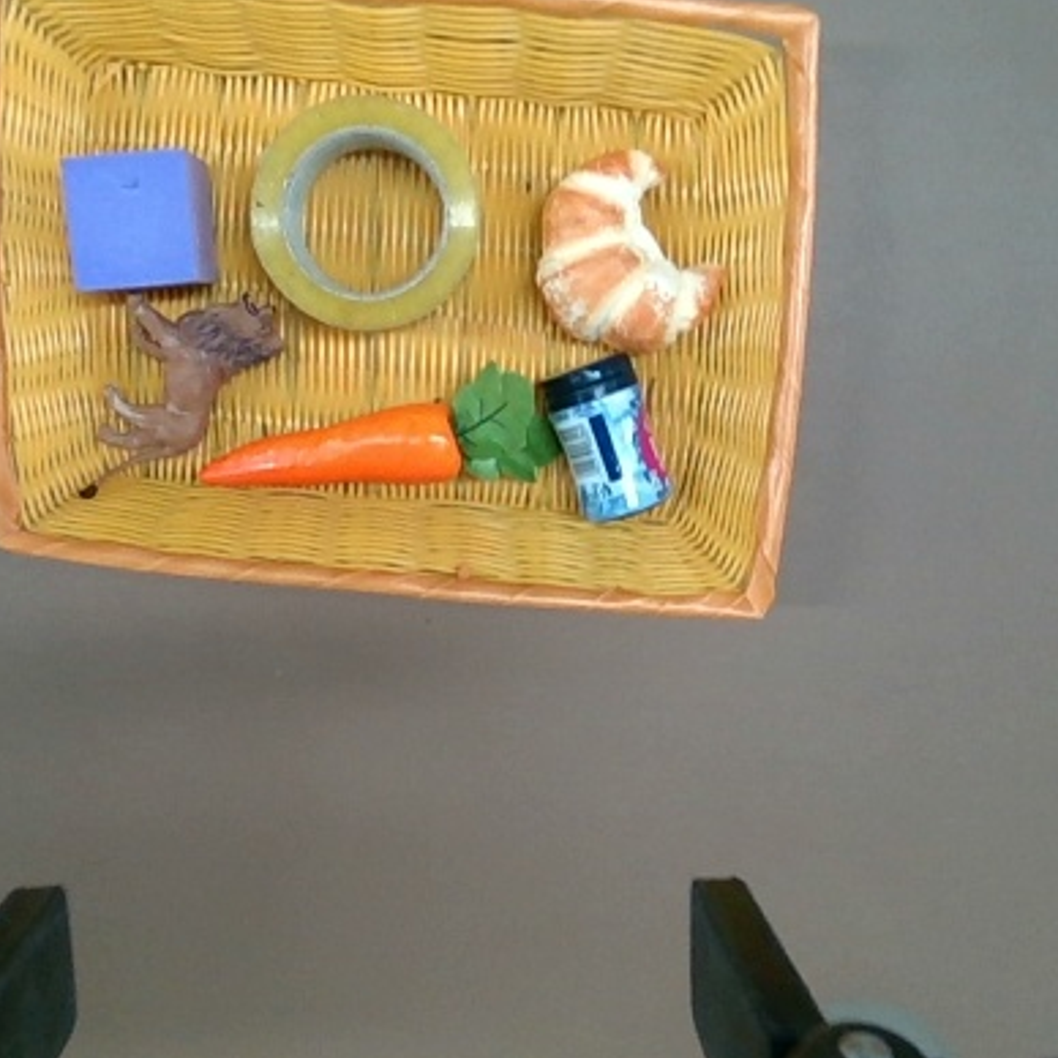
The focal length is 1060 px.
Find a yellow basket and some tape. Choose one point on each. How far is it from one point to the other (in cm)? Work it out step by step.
Yellow basket: at (94, 53), depth ≈ 52.7 cm
Tape: at (323, 134), depth ≈ 50.8 cm
Offset in the image plane ≈ 12.7 cm
Depth offset = 52.7 - 50.8 = 1.9 cm
Distance = sqrt(offset in the image plane^2 + depth offset^2) = sqrt(12.7^2 + 1.9^2) = 12.8 cm
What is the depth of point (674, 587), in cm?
52.3
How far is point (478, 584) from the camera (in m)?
0.516
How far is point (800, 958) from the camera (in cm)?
60.5
